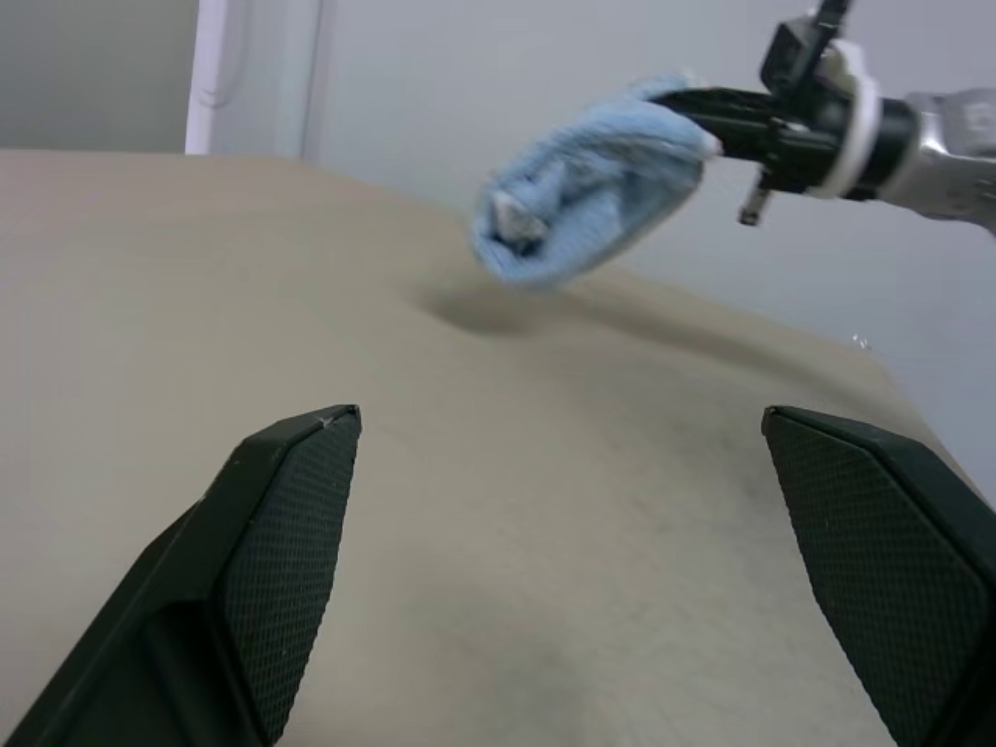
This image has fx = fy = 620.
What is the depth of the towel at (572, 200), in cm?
34.0
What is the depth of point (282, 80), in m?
0.89
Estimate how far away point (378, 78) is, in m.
0.83
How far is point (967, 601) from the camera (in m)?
0.06
